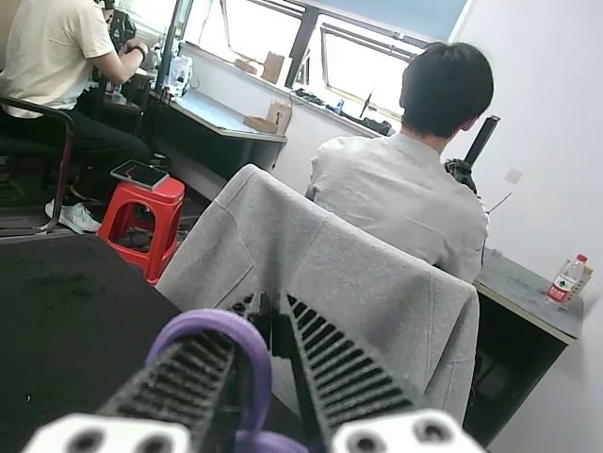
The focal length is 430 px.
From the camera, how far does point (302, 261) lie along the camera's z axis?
2.413 feet

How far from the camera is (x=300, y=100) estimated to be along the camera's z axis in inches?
105.38

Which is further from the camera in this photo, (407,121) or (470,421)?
(470,421)

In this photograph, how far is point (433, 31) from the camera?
2.084 meters

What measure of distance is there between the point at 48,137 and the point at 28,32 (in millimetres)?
439

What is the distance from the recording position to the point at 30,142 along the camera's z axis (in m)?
1.853

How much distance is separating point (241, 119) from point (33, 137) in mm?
1235

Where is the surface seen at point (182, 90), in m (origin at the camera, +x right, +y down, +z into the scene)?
(-0.710, -0.833, 2.693)

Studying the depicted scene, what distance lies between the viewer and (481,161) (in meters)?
1.844

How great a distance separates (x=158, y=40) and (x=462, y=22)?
218.3 cm

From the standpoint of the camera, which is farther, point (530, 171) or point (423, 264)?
point (530, 171)

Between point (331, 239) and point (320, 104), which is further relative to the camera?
point (320, 104)

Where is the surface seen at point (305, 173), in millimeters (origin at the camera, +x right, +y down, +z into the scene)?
(72, -312, 2717)

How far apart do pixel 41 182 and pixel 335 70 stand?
1769 mm

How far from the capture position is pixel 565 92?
165.2 cm

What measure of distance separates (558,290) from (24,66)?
223.3cm

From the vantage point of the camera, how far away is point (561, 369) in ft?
5.040

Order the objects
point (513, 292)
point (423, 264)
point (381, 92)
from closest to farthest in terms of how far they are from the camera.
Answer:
point (423, 264)
point (513, 292)
point (381, 92)

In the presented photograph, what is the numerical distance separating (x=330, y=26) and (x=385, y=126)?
635mm

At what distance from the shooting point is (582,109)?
5.311 feet

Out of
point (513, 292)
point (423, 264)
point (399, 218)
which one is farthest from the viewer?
point (513, 292)

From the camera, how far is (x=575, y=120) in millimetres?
1634

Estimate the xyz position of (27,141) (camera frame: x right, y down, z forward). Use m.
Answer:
(-1.155, -0.350, 1.844)
